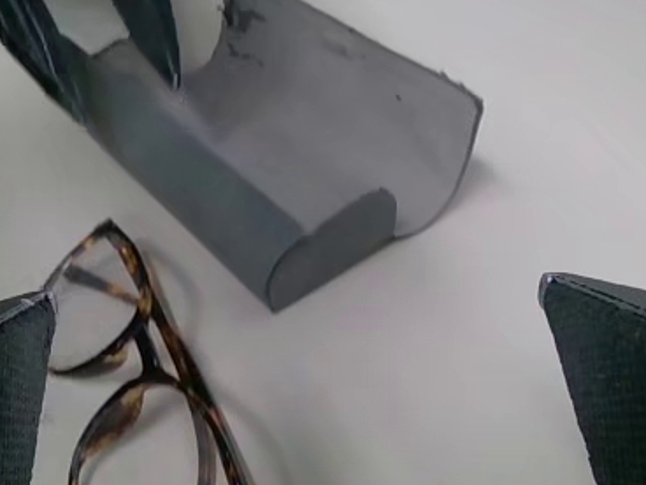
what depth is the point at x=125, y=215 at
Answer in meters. 0.253
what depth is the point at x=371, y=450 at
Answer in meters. 0.188
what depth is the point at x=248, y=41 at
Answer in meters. 0.319
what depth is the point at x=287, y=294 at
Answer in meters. 0.223
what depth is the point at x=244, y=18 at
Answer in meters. 0.317
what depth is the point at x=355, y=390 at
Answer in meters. 0.202
